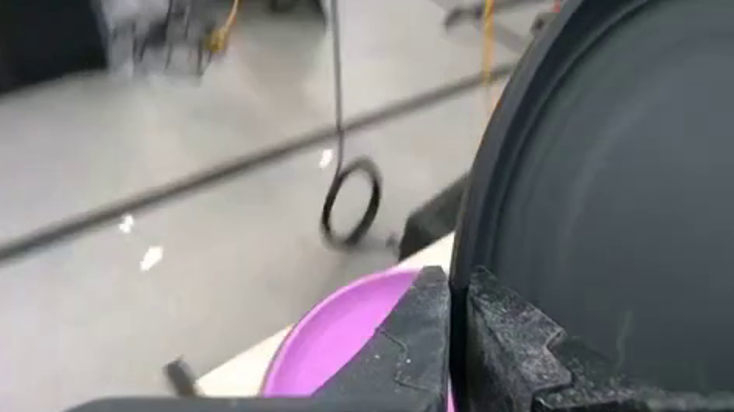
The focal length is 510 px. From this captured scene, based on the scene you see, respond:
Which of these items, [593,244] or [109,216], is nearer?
[593,244]

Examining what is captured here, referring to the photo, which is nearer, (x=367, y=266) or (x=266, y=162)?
(x=367, y=266)

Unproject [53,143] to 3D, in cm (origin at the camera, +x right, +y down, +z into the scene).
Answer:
(-111.0, -22.3, 189.1)

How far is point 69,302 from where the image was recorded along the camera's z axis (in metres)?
1.421

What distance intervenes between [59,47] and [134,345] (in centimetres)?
135.0

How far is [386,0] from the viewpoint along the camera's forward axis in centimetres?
293.4

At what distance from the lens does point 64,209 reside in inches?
66.11

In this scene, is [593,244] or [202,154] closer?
[593,244]

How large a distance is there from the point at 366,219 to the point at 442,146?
1.850ft

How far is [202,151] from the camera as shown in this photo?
1.929 meters

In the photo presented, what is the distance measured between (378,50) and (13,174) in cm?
160.4

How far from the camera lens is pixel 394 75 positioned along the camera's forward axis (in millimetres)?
2397

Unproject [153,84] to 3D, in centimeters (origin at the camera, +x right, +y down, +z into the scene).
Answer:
(-88.7, -50.8, 218.3)

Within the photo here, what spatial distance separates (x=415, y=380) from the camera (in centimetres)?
5.9

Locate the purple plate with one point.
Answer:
(349, 349)

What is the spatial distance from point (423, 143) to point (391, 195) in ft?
1.138

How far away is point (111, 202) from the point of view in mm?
1708

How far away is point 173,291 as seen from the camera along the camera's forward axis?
4.841 feet
